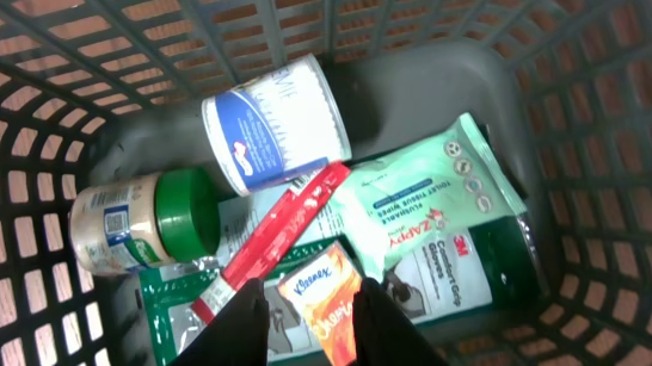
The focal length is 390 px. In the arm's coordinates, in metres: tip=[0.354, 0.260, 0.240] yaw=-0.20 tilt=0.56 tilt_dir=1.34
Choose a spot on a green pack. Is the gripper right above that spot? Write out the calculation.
Green pack: pixel (432, 188)
Where the gripper would land: (302, 232)
Error right in the picture: about 0.096 m
Error up in the picture: about 0.033 m
Picture right, in the arm's axes = (cos(yaw), sin(yaw)) = (cos(-0.20), sin(-0.20)) = (0.980, -0.199)
Picture up, in the arm's axes = (-sin(yaw), cos(yaw)) = (0.199, 0.980)
Move = error right * picture right + error up * picture up = 0.096 * (0.980, -0.199) + 0.033 * (0.199, 0.980) = (0.101, 0.013) m
Goal = tip + move = (0.354, 0.260) + (0.101, 0.013) = (0.455, 0.273) m
Distance to move = sqrt(0.101^2 + 0.013^2) = 0.102 m
Lined up (within 0.02 m)? 0.102 >= 0.02, so no
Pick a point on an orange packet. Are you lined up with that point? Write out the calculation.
Orange packet: pixel (319, 287)
Where the gripper would land: (302, 232)
Error right in the picture: about 0.011 m
Error up in the picture: about -0.036 m
Picture right, in the arm's axes = (cos(yaw), sin(yaw)) = (cos(-0.20), sin(-0.20)) = (0.980, -0.199)
Picture up, in the arm's axes = (-sin(yaw), cos(yaw)) = (0.199, 0.980)
Move = error right * picture right + error up * picture up = 0.011 * (0.980, -0.199) + (-0.036) * (0.199, 0.980) = (0.004, -0.037) m
Goal = tip + move = (0.354, 0.260) + (0.004, -0.037) = (0.358, 0.223) m
Distance to move = sqrt(0.004^2 + (-0.037)^2) = 0.037 m
Lined up (within 0.02 m)? 0.037 >= 0.02, so no
